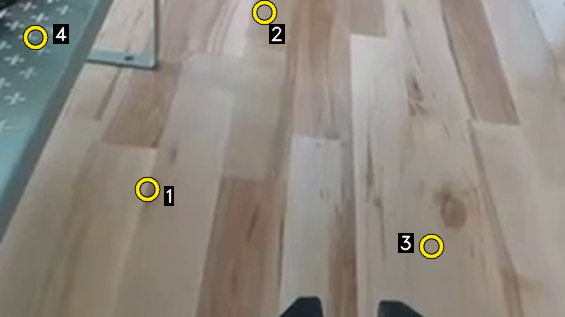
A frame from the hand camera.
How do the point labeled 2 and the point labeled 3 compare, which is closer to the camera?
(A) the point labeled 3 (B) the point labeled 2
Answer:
A
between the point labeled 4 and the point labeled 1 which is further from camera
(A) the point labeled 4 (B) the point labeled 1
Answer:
B
